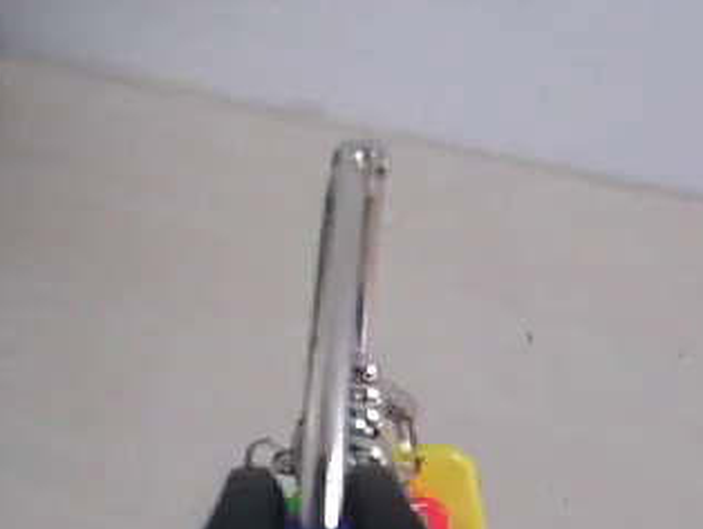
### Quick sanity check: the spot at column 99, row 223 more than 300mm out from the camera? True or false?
True.

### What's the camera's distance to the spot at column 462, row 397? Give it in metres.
0.437m.

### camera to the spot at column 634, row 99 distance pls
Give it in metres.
0.453m.

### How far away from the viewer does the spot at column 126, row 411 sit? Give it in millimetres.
430mm.

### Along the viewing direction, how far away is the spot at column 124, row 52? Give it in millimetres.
505mm.

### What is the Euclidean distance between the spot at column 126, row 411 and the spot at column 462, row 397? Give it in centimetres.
13.2cm.

